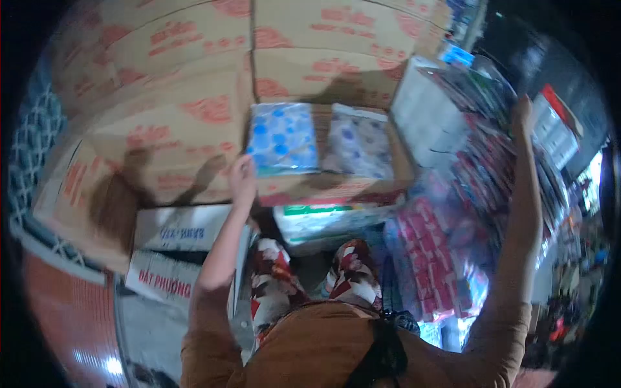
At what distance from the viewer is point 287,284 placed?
0.532 meters

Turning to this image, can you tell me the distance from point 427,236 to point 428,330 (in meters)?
0.411

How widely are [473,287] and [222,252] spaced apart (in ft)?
1.905

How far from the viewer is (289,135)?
57.6cm

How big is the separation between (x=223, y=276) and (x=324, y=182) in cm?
36.0

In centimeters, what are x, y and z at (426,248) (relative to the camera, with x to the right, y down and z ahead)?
(34.7, 17.1, 52.0)

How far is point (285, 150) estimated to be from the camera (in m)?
0.552

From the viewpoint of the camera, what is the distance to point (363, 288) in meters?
0.535

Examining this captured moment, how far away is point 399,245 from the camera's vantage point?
0.639 meters

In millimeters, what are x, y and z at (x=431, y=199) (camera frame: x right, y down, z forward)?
(355, 21, 524)

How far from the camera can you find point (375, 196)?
2.145ft

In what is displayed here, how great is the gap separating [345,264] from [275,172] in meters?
0.385

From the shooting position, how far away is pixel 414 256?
565 mm

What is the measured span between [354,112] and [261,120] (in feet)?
1.168

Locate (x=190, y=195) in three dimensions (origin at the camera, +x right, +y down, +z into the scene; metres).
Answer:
(-0.459, 0.010, 0.639)

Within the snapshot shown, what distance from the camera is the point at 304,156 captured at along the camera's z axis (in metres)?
0.552

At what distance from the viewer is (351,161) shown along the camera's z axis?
0.562 meters
